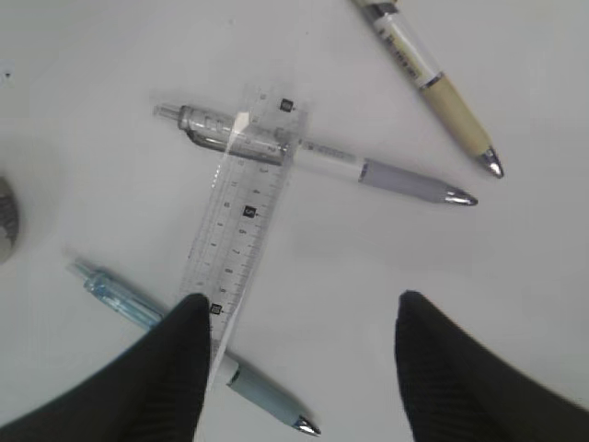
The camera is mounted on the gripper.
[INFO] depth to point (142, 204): 21.2cm
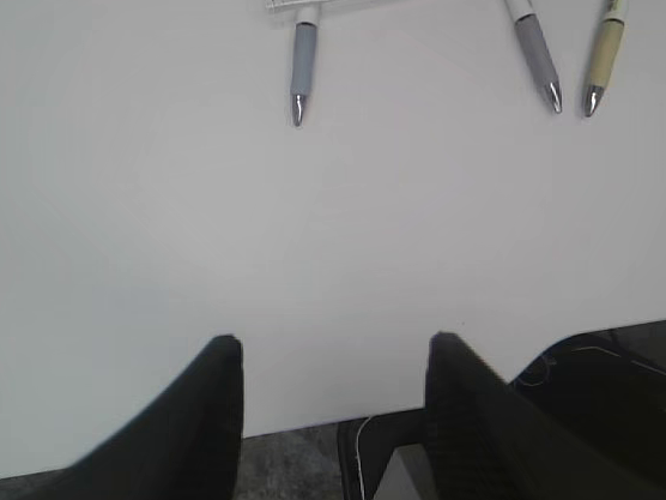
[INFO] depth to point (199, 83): 32.1cm
